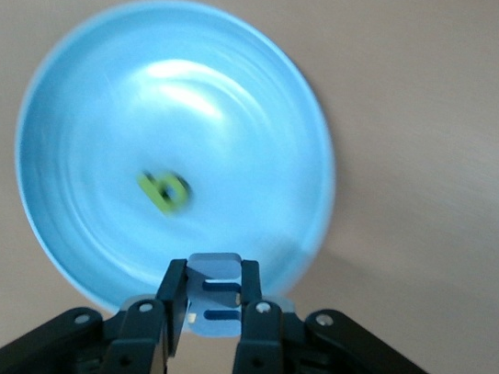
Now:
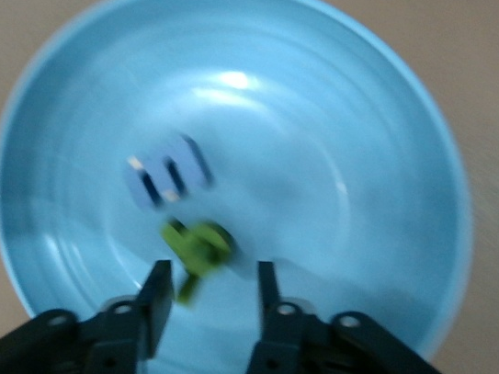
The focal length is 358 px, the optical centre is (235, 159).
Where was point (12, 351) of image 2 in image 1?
on the gripper
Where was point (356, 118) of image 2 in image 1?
[253, 80]
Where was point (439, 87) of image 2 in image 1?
[310, 55]
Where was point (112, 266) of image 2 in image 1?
[105, 215]
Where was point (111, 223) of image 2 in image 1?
[101, 183]
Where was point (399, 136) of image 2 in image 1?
[281, 87]
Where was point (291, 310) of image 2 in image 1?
on the gripper
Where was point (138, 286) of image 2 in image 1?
[125, 228]
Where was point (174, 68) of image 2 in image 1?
[132, 65]
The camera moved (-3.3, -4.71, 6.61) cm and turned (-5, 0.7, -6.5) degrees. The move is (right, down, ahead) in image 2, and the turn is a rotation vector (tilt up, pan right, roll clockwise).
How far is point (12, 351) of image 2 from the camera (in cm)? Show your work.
Same point in image 1: it moves with the camera, so can't triangulate
Estimated depth ≈ 9.5 cm
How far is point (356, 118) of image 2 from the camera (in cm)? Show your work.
Same point in image 1: (253, 80)
Lens distortion: small
Corrected for the turn = (253, 80) rotated by (5, -0.7, 6.5) degrees = (260, 49)
Parallax in x = 260 - 356 = -96 px
Pixels from centre = 260 - 235 = 25 px
Depth = (focal length * move right - pixels from centre * move ahead) / parallax = (358 * (-3.3) - 25 * 6.61) / (-96) = (-1181.4 - 165.25) / (-96) = -1346.65 / (-96) = 14.0 cm
